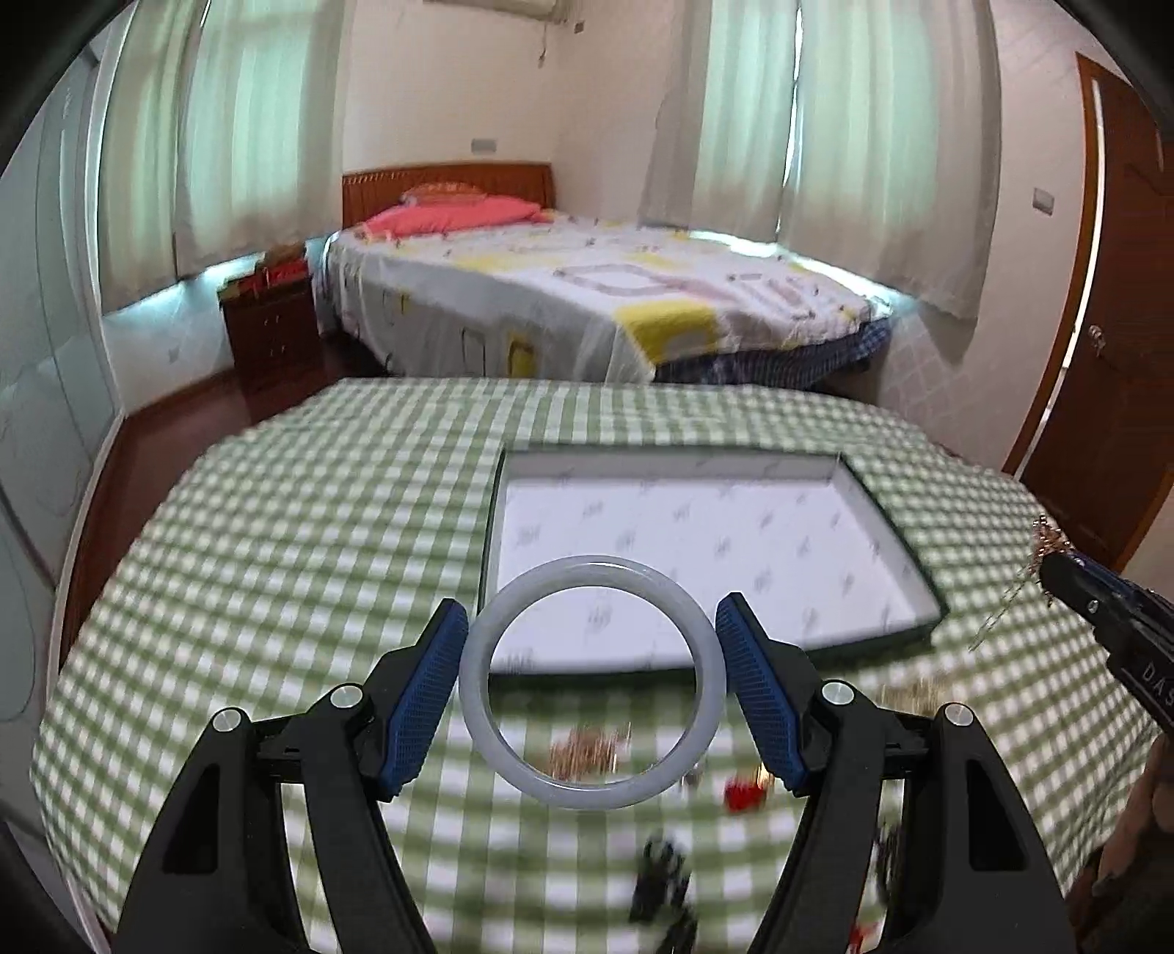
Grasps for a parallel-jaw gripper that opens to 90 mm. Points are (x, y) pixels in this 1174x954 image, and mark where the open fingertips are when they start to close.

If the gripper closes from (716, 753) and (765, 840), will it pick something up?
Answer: Yes

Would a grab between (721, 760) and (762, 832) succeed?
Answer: Yes

